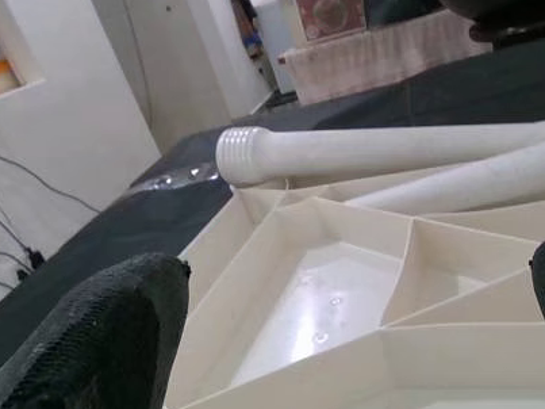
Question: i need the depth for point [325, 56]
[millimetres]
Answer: around 1386 mm

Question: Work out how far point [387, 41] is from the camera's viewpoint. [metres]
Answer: around 1.341 m

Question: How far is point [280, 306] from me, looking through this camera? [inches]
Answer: around 13.7 in

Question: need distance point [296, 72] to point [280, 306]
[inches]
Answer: around 45.0 in

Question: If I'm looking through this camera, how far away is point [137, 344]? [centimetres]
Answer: around 8.0 cm

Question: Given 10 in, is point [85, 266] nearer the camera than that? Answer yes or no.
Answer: no

